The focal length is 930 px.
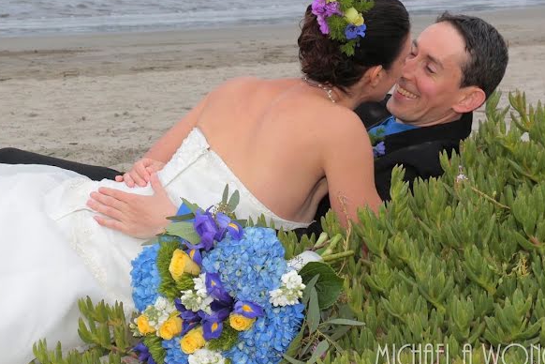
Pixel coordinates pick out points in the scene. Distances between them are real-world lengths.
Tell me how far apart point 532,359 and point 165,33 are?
565 inches

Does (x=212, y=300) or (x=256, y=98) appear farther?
(x=256, y=98)

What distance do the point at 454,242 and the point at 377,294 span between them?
1.24ft

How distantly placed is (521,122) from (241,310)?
2145 mm

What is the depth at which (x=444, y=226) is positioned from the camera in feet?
12.6

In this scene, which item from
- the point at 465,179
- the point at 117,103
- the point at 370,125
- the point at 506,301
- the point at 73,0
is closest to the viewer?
the point at 506,301

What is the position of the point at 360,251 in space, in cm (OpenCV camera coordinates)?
(36, 29, 392)

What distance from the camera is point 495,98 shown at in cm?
471

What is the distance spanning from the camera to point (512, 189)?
4396 millimetres

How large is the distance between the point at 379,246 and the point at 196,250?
0.79 meters

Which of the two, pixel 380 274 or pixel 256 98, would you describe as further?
pixel 256 98

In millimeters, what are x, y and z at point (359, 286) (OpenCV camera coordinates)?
(336, 406, 3653)

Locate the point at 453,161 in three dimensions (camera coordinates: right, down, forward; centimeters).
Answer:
(82, -9, 430)

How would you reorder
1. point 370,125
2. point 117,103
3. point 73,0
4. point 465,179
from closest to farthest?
point 465,179 < point 370,125 < point 117,103 < point 73,0

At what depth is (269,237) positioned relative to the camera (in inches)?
133

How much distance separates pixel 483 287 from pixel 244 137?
4.25 ft

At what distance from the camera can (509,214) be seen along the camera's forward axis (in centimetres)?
411

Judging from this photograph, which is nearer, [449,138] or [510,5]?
[449,138]

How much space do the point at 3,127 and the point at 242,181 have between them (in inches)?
231

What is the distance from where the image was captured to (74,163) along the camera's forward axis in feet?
18.5

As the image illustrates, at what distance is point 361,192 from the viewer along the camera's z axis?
13.6 ft

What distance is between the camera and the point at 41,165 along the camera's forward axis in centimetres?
497

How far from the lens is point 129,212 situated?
13.5 feet
